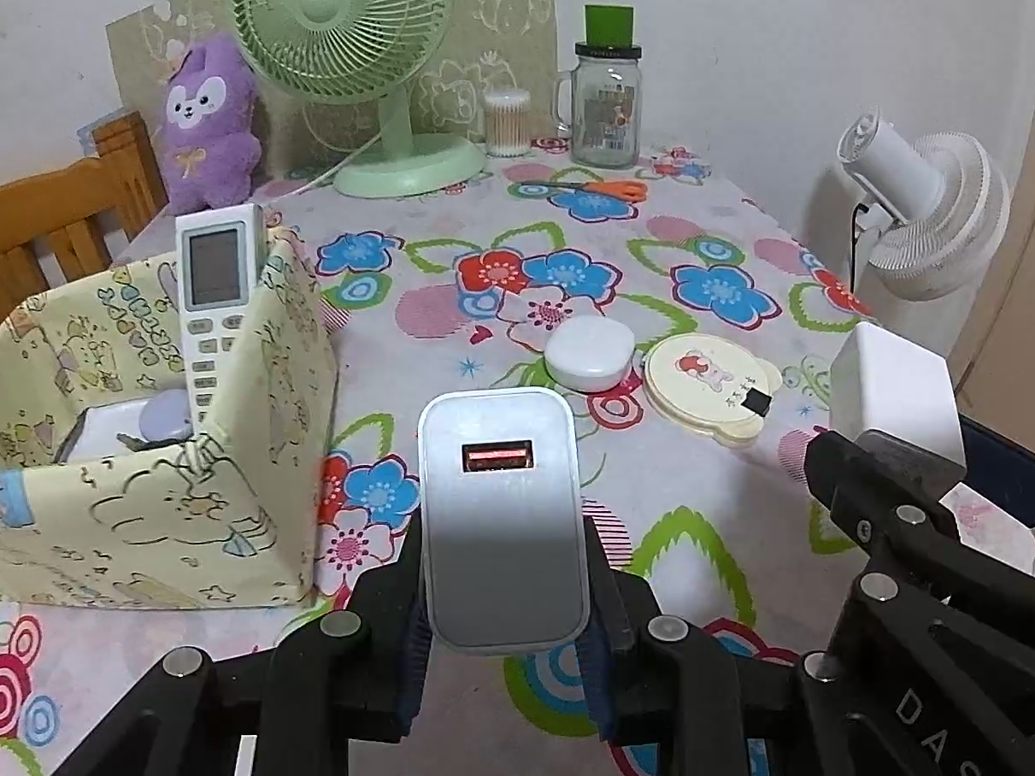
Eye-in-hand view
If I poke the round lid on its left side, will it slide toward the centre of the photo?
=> no
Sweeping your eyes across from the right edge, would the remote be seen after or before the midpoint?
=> after
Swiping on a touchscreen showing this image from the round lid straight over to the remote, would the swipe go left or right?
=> left
